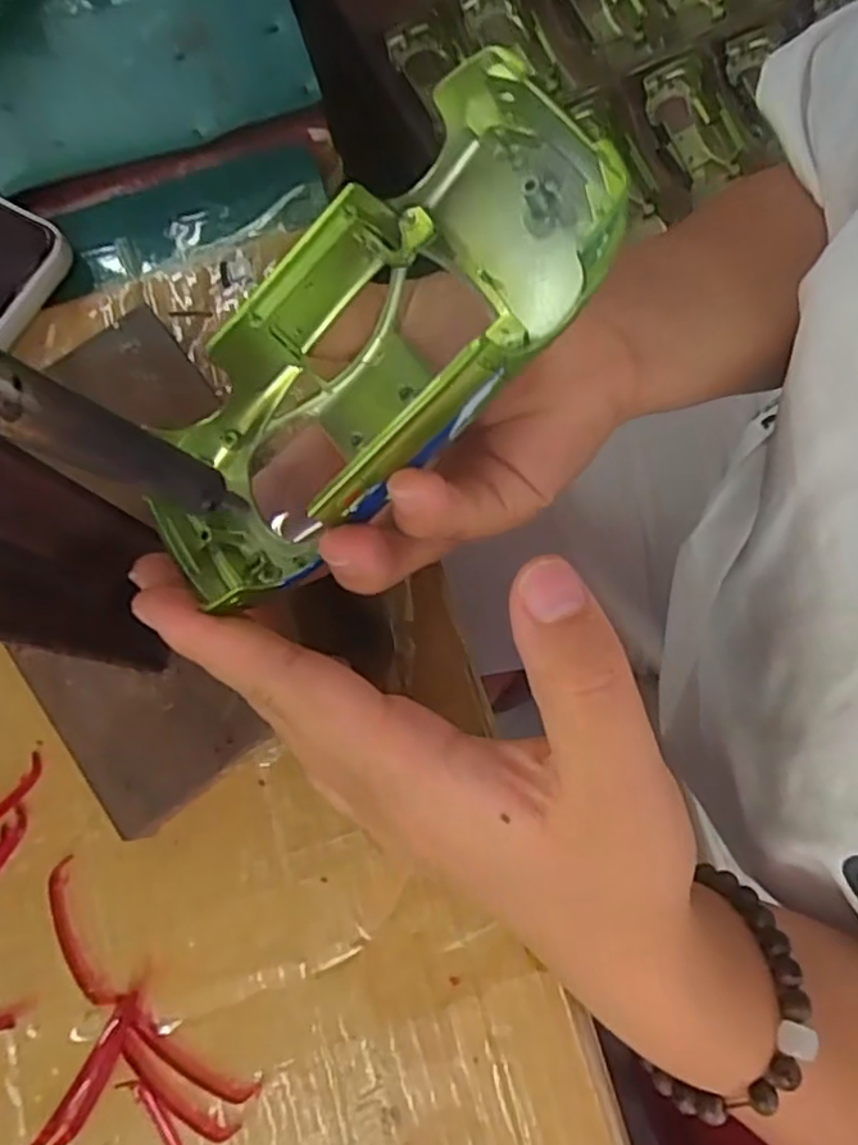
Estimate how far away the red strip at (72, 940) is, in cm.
22.0
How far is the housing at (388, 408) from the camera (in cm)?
17.9
